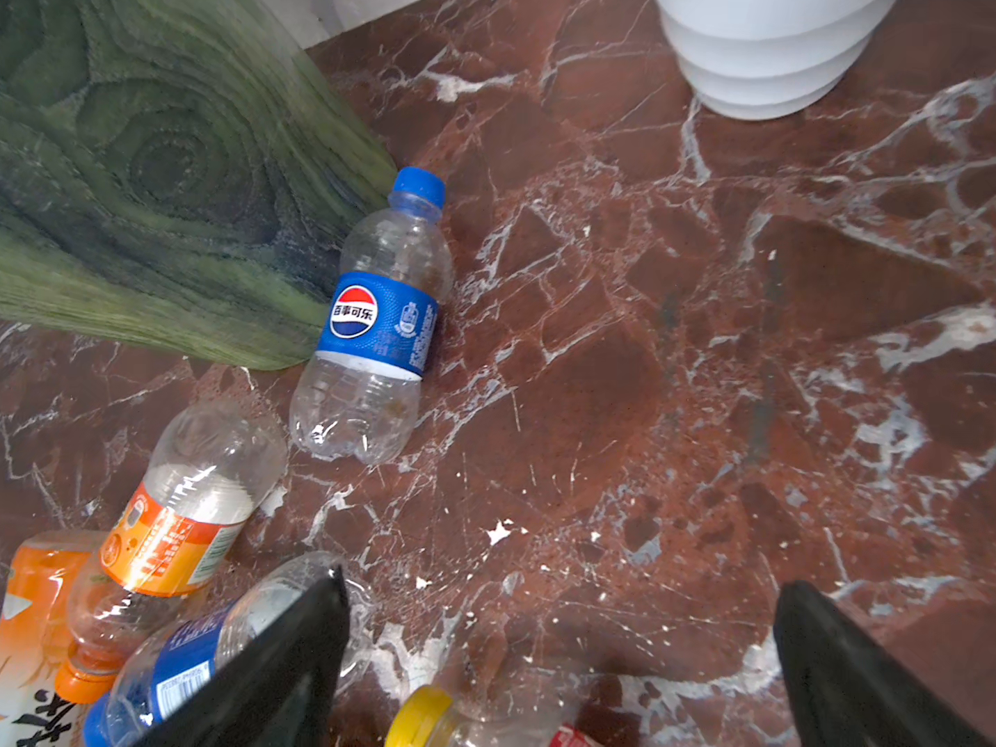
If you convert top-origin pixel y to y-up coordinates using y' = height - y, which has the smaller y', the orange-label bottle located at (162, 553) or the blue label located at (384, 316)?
the orange-label bottle
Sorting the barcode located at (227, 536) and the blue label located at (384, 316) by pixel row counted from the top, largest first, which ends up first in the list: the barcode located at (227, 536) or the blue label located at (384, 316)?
the barcode
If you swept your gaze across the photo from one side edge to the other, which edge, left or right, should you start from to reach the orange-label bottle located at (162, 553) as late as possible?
right
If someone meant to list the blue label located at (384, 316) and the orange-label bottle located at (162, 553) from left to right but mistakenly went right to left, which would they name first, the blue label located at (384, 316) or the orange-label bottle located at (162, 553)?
the blue label
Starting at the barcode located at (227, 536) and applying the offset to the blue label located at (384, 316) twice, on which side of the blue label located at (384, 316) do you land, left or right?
right
